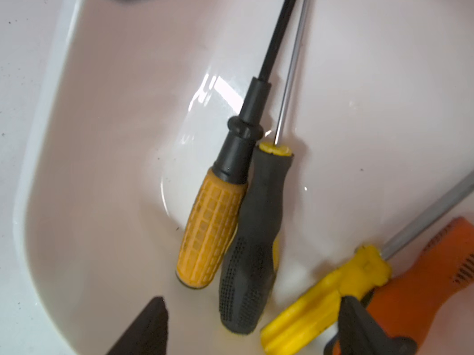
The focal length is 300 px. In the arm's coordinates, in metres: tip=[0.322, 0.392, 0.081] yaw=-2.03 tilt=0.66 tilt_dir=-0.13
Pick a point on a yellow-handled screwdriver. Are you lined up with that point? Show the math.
Yellow-handled screwdriver: pixel (211, 222)
Going straight down, the gripper lands at: (288, 268)
Offset right in the image ~ -0.032 m
Offset up in the image ~ 0.022 m
Image right, in the arm's axes = (cos(yaw), sin(yaw)) = (cos(-2.03), sin(-2.03)) = (-0.443, -0.896)
Image up, in the arm's axes = (-sin(yaw), cos(yaw)) = (0.896, -0.443)
Move = offset right * image right + offset up * image up = -0.032 * (-0.443, -0.896) + 0.022 * (0.896, -0.443) = (0.034, 0.019) m
Goal = tip + move = (0.322, 0.392) + (0.034, 0.019) = (0.356, 0.411) m
Distance to move = sqrt(0.034**2 + 0.019**2) = 0.039 m
Lined up (within 0.02 m)? 0.039 >= 0.02, so no
